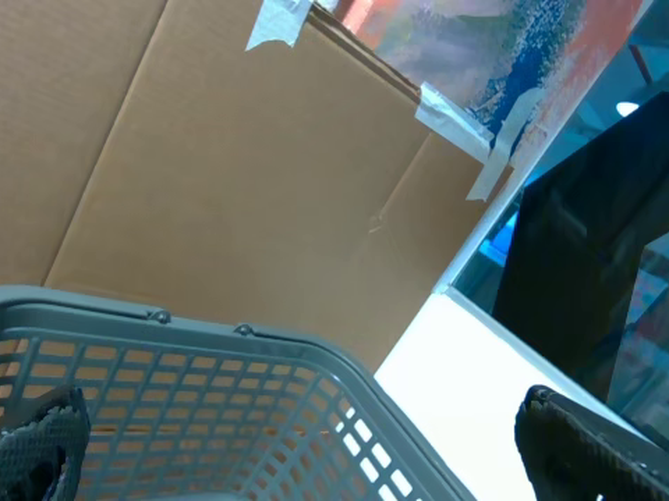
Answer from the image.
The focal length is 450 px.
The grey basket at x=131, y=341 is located 350 mm from the end effector's fingertips.
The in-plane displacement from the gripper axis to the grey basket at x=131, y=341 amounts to 152 mm left and 181 mm down.
